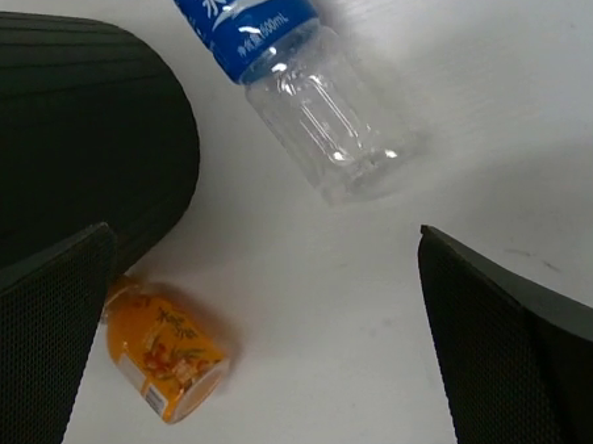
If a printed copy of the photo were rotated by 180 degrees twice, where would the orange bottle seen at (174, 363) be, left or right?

left

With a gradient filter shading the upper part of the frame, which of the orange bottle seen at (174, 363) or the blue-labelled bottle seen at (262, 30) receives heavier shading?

the blue-labelled bottle

